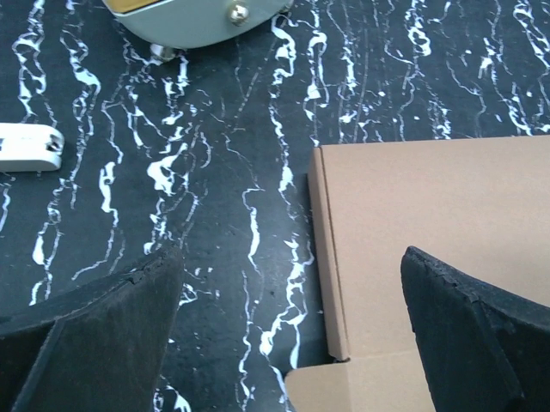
the box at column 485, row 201 depth estimate	33.3 cm.
end effector lateral offset to the box	17.1 cm right.
